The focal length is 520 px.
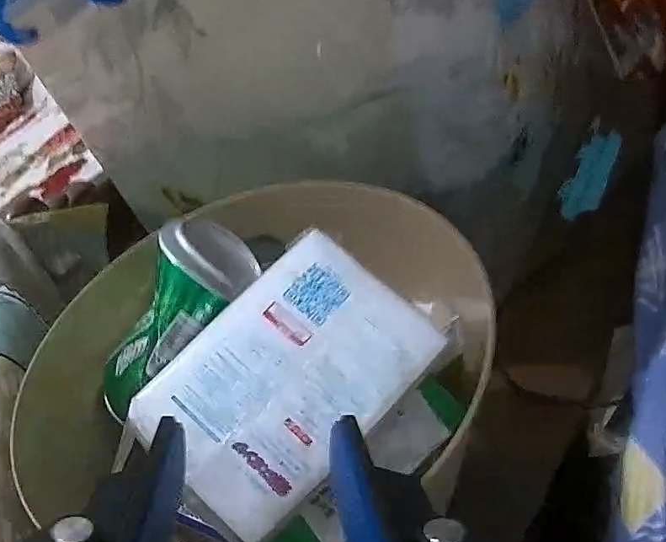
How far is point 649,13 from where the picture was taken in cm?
66.0

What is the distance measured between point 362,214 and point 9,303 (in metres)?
0.244

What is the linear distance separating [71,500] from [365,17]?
0.262 metres

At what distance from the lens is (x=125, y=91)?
1.156 ft

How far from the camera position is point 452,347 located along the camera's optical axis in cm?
16.8

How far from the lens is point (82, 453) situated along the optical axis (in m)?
0.219

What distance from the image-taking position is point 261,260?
0.302 m

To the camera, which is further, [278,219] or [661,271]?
[661,271]

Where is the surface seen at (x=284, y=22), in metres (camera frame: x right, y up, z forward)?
(-0.021, 0.128, 0.244)

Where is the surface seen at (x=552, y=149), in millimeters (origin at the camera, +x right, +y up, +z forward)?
(220, 121, 474)

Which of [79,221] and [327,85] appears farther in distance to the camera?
[79,221]

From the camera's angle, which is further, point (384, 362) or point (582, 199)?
point (582, 199)

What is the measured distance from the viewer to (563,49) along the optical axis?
0.451 metres

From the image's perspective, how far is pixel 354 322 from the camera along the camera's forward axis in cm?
16.8

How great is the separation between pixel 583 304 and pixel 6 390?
17.84 inches

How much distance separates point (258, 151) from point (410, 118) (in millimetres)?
104

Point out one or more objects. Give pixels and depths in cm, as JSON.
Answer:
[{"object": "beige round bin", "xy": [55, 362], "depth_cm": 23.9}, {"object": "white printed packet", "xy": [298, 362], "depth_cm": 16.4}, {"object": "green can", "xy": [173, 310], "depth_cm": 20.9}]

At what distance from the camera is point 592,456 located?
13.65 inches
